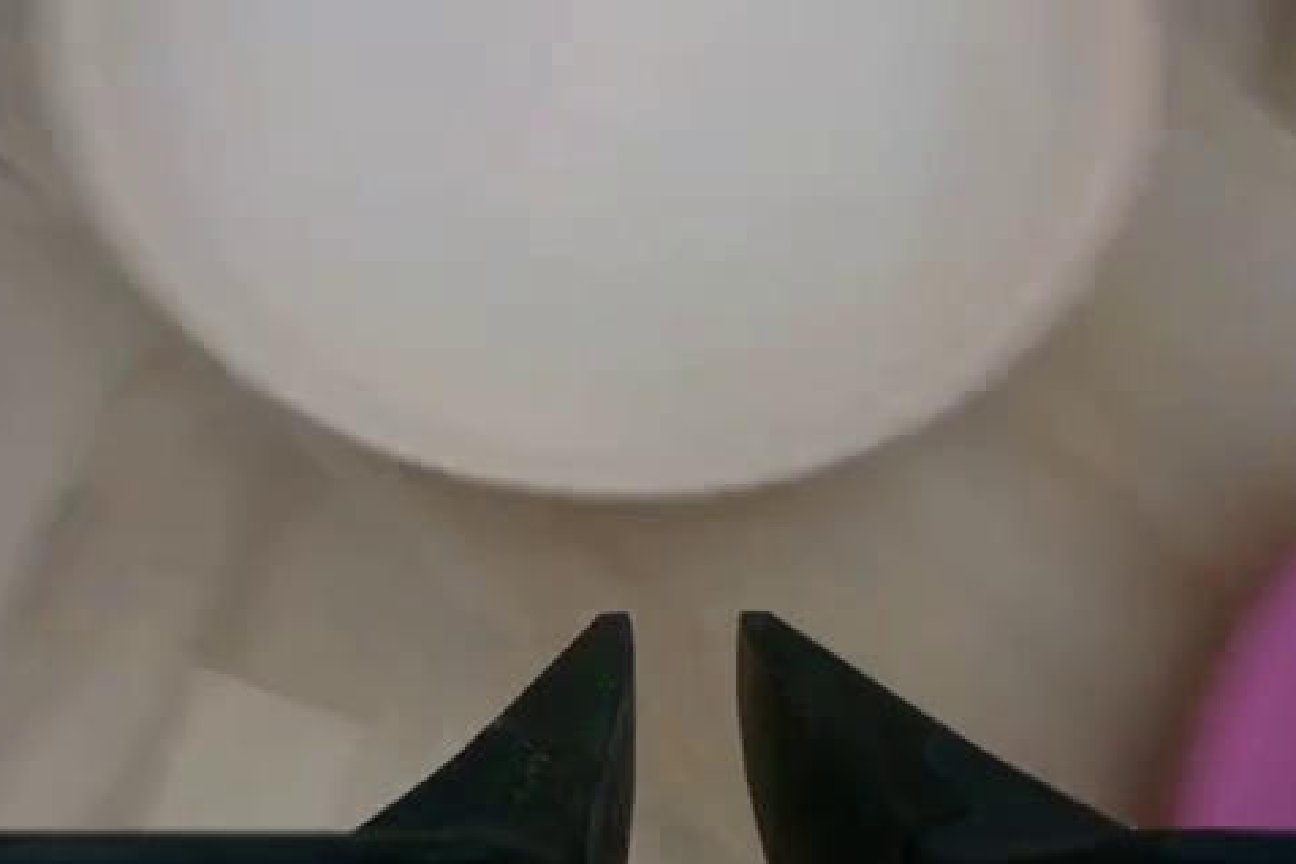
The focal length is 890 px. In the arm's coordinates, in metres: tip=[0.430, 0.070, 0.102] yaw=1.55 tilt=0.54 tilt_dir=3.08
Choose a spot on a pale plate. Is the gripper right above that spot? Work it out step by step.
Pale plate: at (620, 245)
Where the gripper would land: (652, 649)
Gap right in the picture ≈ -0.010 m
Gap up in the picture ≈ 0.076 m
Picture right, in the arm's axes = (cos(yaw), sin(yaw)) = (cos(1.55), sin(1.55)) = (0.021, 1.000)
Picture up, in the arm's axes = (-sin(yaw), cos(yaw)) = (-1.000, 0.021)
Move = gap right × picture right + gap up × picture up = -0.010 × (0.021, 1.000) + 0.076 × (-1.000, 0.021) = (-0.076, -0.008) m
New position = tip + move = (0.430, 0.070) + (-0.076, -0.008) = (0.354, 0.062) m
Length of the move = √((-0.076)² + (-0.008)²) = 0.076 m
Lined up (within 0.02 m)? 0.076 ≥ 0.02, so no
